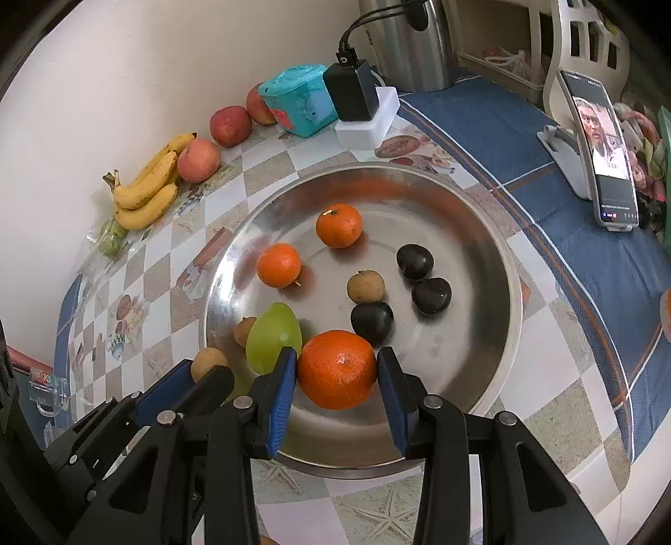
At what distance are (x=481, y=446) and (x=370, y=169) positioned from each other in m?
0.205

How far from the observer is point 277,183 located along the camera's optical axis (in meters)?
0.274

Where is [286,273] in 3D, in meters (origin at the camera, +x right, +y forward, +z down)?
(-0.037, 0.194, -0.011)

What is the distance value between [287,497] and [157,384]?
0.125 m

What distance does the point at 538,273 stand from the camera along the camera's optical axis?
15.0 centimetres

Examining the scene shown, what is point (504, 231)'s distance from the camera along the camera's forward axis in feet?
0.562

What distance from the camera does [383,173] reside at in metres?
0.196

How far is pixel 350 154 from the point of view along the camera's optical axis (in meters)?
0.260

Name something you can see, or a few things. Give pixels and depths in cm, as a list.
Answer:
- dark plums (372, 322): 15.8 cm
- tangerine (336, 369): 10.9 cm

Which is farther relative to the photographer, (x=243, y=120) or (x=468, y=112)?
(x=243, y=120)

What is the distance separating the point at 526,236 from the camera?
0.536 feet

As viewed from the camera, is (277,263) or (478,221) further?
(277,263)

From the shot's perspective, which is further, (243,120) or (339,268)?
(243,120)

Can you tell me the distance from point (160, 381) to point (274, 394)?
0.305ft

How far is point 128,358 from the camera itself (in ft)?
0.841

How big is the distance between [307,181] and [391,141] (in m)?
0.120

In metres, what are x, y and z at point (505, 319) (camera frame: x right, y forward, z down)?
(0.099, 0.124, 0.018)

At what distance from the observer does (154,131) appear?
33.8cm
